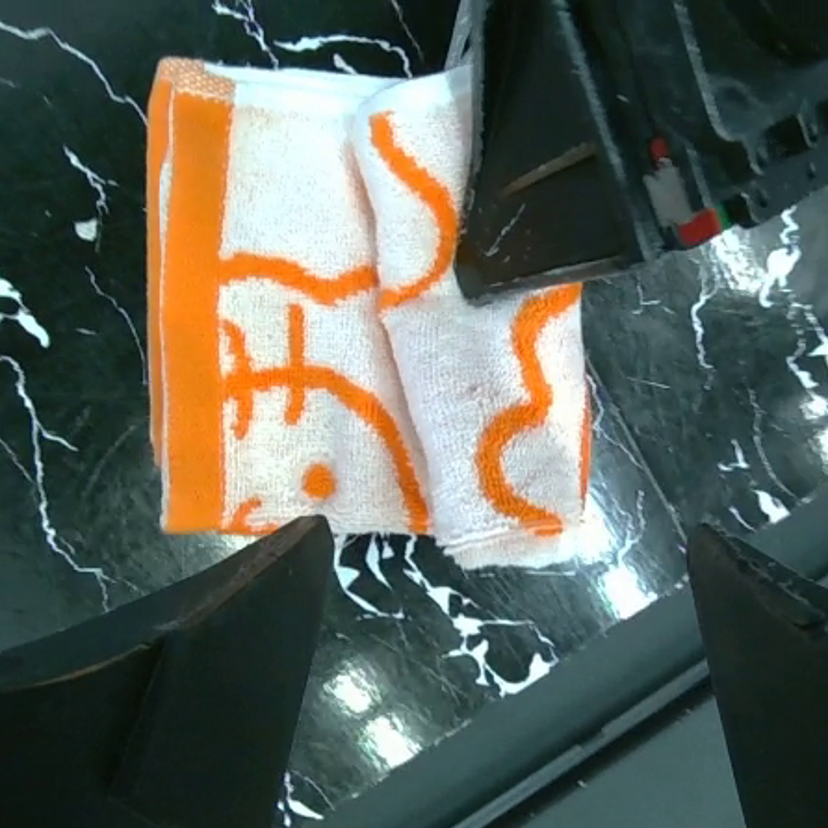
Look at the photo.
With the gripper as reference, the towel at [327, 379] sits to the left.
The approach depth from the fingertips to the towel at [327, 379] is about 7.0 cm.
